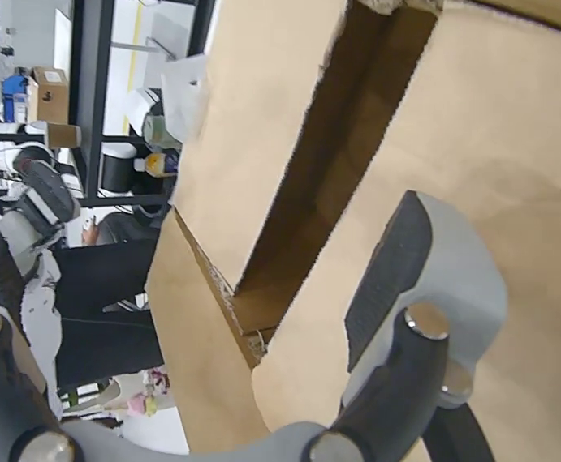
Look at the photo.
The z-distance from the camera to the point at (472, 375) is 88 millimetres.
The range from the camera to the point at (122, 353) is 859 millimetres.
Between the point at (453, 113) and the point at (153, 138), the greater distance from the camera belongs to the point at (153, 138).
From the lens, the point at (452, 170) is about 132 millimetres away.
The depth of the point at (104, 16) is 619 millimetres.
